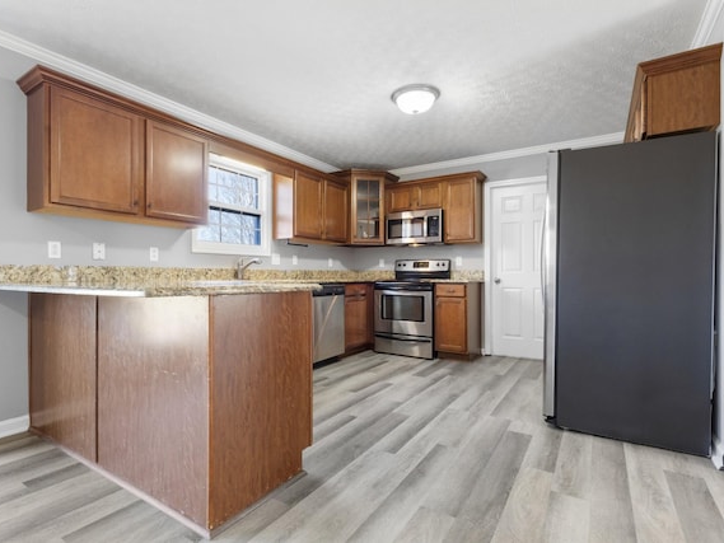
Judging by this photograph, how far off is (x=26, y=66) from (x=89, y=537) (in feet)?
8.99

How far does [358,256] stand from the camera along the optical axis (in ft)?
19.2

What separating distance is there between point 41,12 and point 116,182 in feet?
3.17

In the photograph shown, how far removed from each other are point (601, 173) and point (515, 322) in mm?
2627

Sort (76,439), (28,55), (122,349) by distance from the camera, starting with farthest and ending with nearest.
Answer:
(28,55), (76,439), (122,349)

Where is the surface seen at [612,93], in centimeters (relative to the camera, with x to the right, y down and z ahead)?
(202, -144, 324)

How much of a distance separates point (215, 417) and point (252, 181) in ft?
10.8

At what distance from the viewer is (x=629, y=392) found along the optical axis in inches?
92.1

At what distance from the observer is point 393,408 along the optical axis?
285 centimetres

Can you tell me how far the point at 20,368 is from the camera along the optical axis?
238cm

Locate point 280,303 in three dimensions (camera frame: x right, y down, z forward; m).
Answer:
(-0.37, 0.14, 1.77)

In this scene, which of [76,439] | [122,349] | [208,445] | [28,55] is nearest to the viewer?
[208,445]

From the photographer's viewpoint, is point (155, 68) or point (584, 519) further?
point (155, 68)

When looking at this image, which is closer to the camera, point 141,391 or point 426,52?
point 141,391

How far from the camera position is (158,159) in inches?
111

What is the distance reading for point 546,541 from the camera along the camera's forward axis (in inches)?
57.3

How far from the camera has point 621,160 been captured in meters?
2.36

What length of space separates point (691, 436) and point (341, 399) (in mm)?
2121

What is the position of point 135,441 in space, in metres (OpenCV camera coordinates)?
(-0.98, 0.74, 1.66)

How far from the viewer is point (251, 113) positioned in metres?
3.53

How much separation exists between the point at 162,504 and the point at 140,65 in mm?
2726

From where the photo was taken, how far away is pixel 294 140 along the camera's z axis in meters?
4.27
